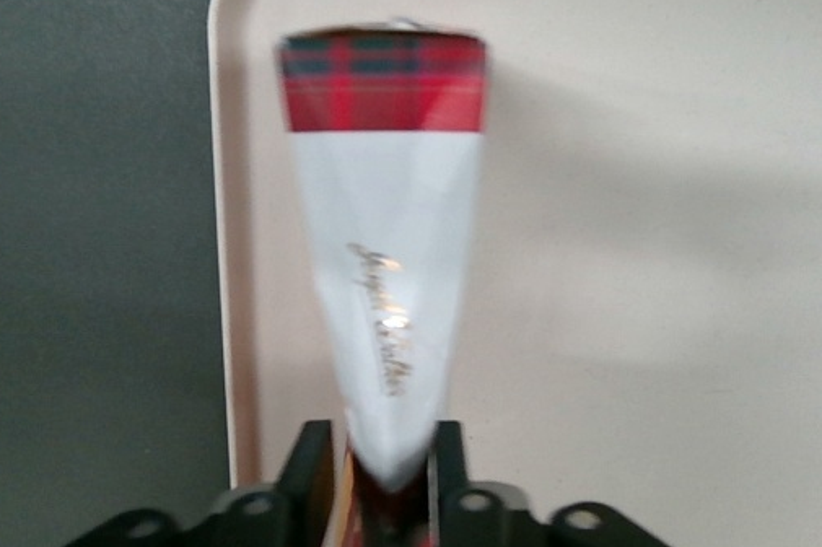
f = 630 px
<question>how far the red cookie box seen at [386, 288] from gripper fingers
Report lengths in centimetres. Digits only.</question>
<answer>5.5</answer>
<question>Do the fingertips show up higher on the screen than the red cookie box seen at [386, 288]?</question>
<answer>no</answer>
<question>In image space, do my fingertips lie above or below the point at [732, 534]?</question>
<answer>above</answer>
